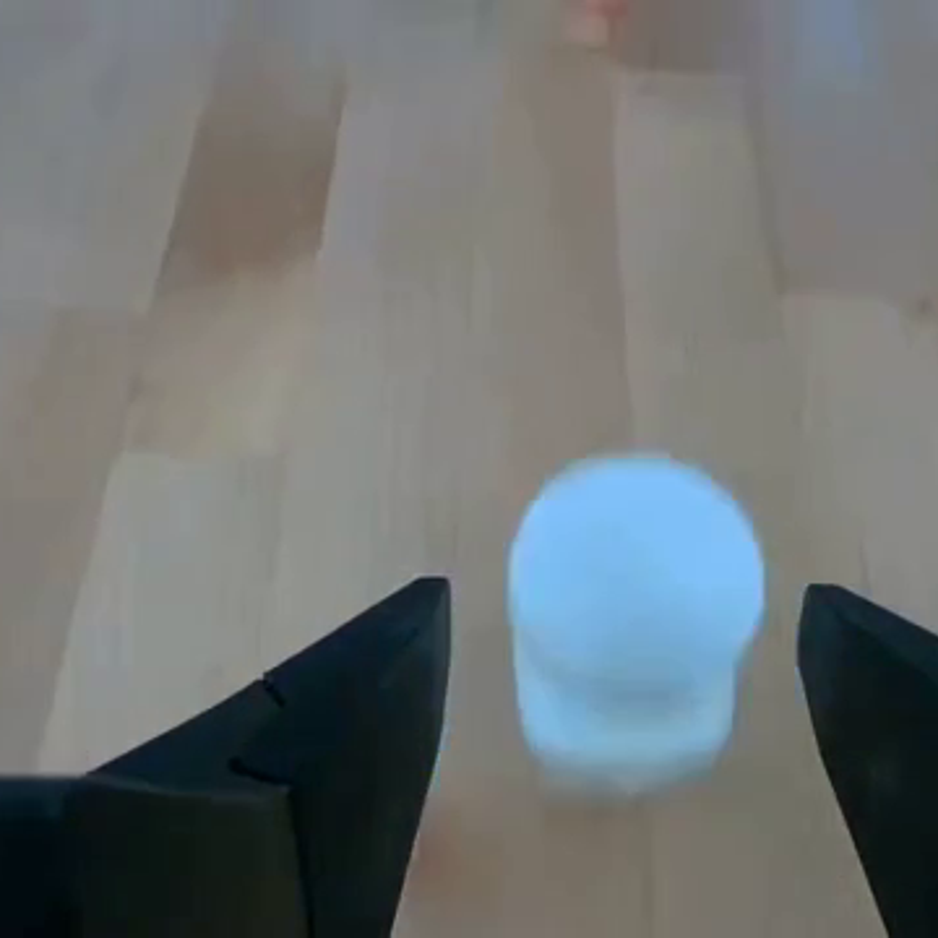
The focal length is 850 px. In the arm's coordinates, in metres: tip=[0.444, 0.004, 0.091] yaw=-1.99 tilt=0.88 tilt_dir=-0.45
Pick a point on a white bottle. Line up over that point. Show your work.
White bottle: pixel (634, 616)
Where the gripper would land: (621, 650)
Gap right in the image ≈ 0.002 m
Gap up in the image ≈ 0.005 m
Image right, in the arm's axes = (cos(yaw), sin(yaw)) = (cos(-1.99), sin(-1.99)) = (-0.407, -0.913)
Image up, in the arm's axes = (-sin(yaw), cos(yaw)) = (0.913, -0.407)
Move = gap right × image right + gap up × image up = 0.002 × (-0.407, -0.913) + 0.005 × (0.913, -0.407) = (0.004, -0.004) m
Target = tip + move = (0.444, 0.004) + (0.004, -0.004) = (0.448, 0.000) m
Distance to move = √(0.004² + (-0.004)²) = 0.006 m
Lined up already (within 0.02 m)? 0.006 < 0.02, so yes
